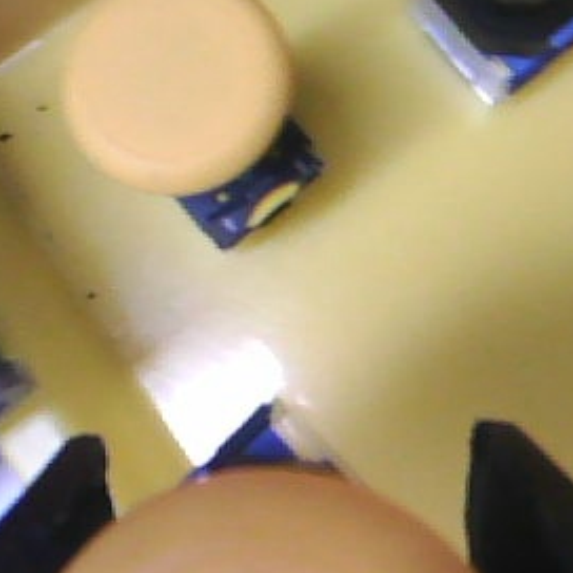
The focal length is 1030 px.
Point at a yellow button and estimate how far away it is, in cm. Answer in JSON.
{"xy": [178, 72], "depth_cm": 17.1}
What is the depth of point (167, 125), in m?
0.169
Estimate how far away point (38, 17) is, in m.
0.251
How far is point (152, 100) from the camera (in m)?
0.170
